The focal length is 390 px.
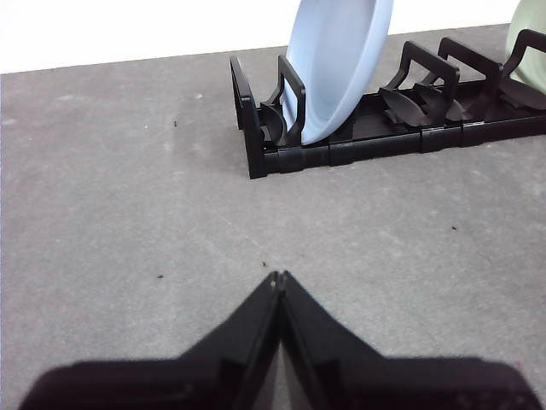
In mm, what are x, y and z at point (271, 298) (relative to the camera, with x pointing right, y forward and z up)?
(-2, 107, -26)

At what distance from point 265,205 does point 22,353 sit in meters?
0.19

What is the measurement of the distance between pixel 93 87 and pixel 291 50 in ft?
1.03

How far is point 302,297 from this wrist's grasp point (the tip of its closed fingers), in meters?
0.02

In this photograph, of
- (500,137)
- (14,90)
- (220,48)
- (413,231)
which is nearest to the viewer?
(413,231)

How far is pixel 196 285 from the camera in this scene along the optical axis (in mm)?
263

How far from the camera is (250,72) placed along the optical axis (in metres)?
0.60

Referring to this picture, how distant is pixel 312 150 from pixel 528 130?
22.5 centimetres

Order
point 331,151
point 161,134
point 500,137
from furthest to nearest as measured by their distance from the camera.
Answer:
point 161,134
point 500,137
point 331,151

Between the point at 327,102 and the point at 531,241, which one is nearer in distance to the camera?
the point at 531,241

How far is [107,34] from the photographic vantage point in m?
0.65

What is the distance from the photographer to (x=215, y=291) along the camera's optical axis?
25.8 centimetres

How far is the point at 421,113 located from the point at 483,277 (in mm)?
195

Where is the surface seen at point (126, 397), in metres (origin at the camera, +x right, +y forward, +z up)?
(-0.020, 0.052, -0.026)

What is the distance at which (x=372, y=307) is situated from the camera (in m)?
0.24

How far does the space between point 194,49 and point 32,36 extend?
255 millimetres

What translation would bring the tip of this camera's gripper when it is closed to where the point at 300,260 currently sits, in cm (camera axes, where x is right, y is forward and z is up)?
(1.4, 15.4, -1.0)

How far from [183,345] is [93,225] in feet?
0.49

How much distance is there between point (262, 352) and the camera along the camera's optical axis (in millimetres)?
89

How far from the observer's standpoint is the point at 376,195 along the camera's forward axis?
0.33 metres

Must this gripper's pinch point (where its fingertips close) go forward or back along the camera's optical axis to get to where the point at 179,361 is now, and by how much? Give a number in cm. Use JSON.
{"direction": "back", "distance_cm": 6.6}

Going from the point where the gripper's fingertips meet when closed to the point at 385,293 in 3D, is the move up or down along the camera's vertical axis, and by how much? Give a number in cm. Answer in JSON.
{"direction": "down", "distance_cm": 2.7}

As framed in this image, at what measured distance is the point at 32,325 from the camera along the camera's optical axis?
0.800 feet

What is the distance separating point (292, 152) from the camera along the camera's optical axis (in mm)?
362

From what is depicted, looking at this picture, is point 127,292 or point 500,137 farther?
point 500,137

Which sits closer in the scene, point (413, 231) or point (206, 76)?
point (413, 231)

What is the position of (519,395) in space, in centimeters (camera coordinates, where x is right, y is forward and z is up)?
(3.2, 5.1, -2.5)
